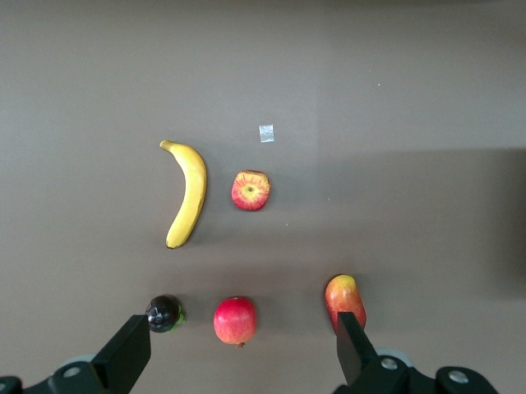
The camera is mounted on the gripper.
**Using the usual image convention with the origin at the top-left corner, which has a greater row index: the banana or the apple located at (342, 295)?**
The apple.

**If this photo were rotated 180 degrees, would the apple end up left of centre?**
Yes.

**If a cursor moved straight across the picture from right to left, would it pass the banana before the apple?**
No.

